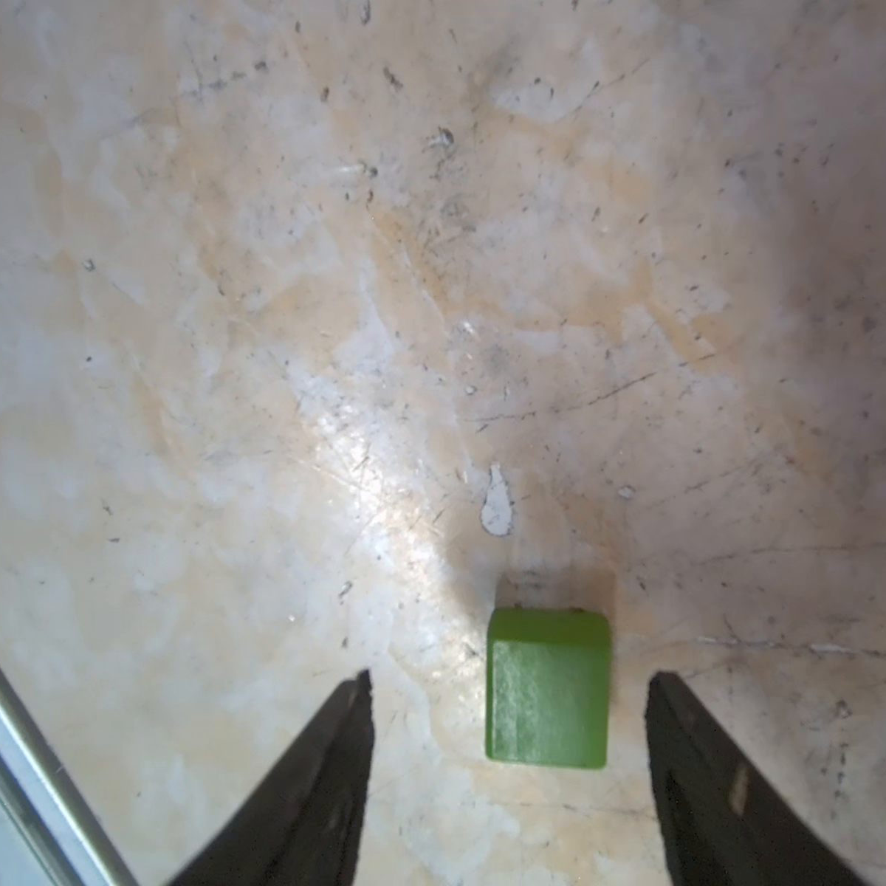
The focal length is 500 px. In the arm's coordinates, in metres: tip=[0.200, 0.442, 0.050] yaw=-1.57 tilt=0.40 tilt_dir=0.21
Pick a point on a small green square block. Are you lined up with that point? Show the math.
Small green square block: at (550, 650)
Where the gripper would land: (511, 655)
Error right in the image ≈ 0.010 m
Error up in the image ≈ 0.001 m
Image right, in the arm's axes = (cos(yaw), sin(yaw)) = (cos(-1.57), sin(-1.57)) = (0.001, -1.000)
Image up, in the arm's axes = (-sin(yaw), cos(yaw)) = (1.000, 0.001)
Move = error right · image right + error up · image up = 0.010 · (0.001, -1.000) + 0.001 · (1.000, 0.001) = (0.001, -0.010) m
Goal = tip + move = (0.200, 0.442) + (0.001, -0.010) = (0.201, 0.432) m
Distance to move = √(0.001² + (-0.010)²) = 0.010 m
Lined up (within 0.02 m)? 0.010 < 0.02, so yes
